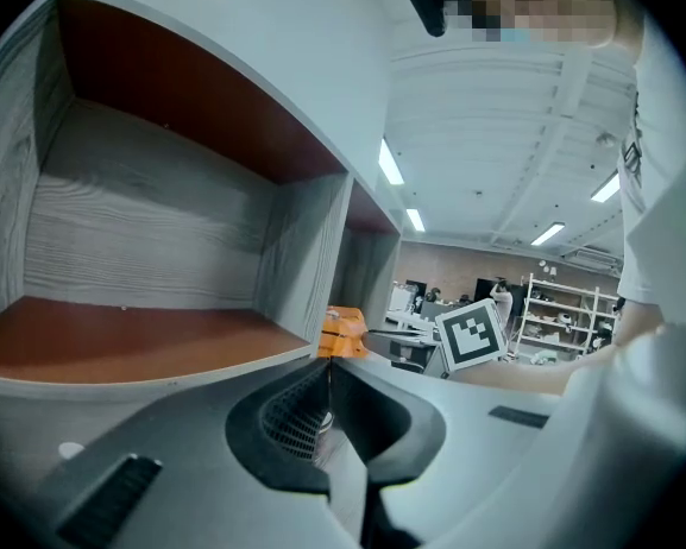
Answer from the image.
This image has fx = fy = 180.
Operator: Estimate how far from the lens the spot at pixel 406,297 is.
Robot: Roughly 248.4 cm from the viewpoint.
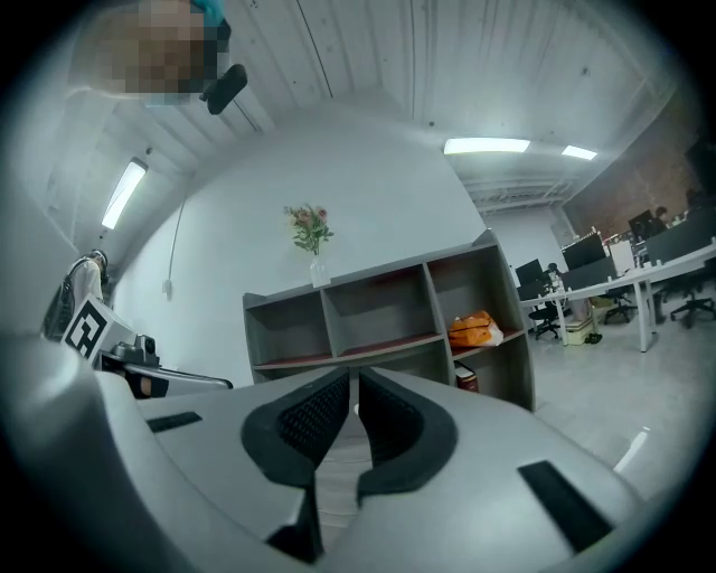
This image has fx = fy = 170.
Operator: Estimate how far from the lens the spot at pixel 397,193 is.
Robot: Roughly 67.3 cm from the viewpoint.
